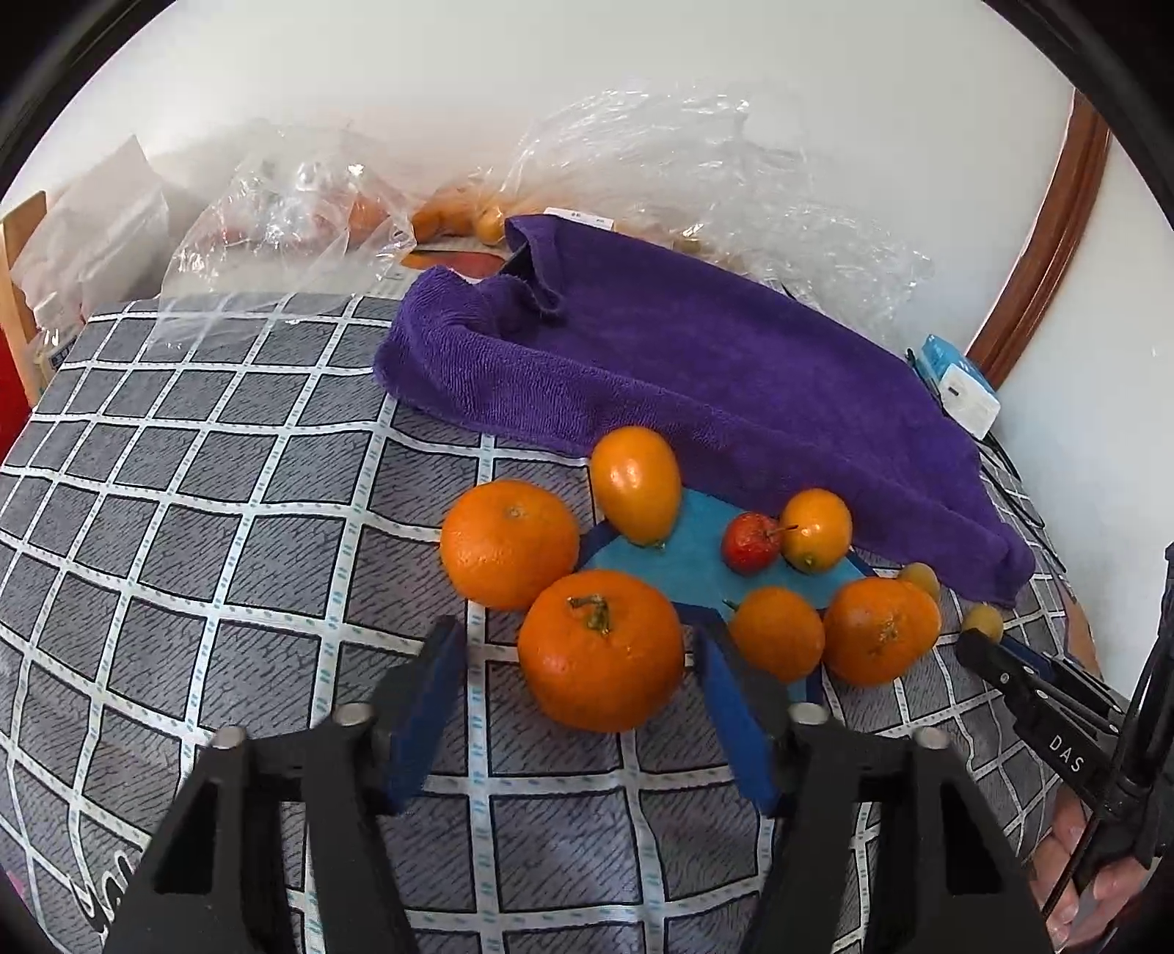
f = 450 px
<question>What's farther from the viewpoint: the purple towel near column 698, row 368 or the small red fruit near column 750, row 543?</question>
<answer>the purple towel</answer>
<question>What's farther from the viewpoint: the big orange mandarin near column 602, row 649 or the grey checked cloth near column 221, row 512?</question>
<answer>the grey checked cloth</answer>
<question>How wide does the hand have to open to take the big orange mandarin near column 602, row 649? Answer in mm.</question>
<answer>40 millimeters</answer>
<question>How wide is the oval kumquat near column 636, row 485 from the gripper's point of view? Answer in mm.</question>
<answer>31 millimeters</answer>
